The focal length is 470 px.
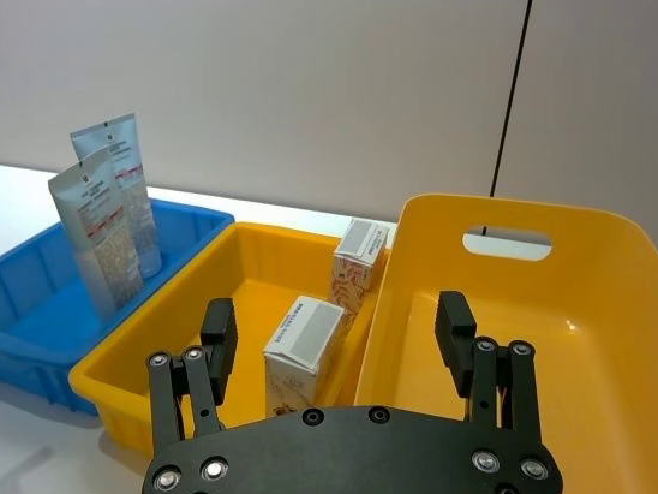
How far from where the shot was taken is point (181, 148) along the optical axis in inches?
27.62

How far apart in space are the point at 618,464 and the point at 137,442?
1.142 ft

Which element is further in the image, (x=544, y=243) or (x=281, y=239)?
(x=544, y=243)

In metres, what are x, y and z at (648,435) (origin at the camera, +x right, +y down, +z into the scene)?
(0.224, 0.132, 0.330)

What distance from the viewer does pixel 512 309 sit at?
0.483 m

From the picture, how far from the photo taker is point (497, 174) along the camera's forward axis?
0.588m

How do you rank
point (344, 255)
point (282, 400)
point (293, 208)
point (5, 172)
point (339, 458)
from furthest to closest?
1. point (5, 172)
2. point (293, 208)
3. point (344, 255)
4. point (282, 400)
5. point (339, 458)

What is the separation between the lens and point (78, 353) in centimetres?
33.3

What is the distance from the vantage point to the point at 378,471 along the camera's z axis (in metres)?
0.106

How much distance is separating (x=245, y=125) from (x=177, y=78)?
4.41 inches

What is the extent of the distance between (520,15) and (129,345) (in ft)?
1.613

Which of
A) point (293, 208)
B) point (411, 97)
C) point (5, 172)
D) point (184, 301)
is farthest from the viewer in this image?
point (5, 172)

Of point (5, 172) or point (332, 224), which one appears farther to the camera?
point (5, 172)

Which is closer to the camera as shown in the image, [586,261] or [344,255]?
[344,255]

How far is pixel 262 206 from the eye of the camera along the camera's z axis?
69.3 centimetres

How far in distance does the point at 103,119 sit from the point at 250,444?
2.377 ft

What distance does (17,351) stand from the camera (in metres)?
0.337

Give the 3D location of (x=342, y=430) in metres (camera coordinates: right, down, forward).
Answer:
(0.003, 0.046, 0.116)

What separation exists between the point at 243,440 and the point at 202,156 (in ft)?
2.080

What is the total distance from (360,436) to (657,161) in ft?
1.841

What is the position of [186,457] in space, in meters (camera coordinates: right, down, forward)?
(-0.034, 0.051, 0.112)

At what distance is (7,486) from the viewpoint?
321 mm

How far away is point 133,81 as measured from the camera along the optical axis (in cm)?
66.4
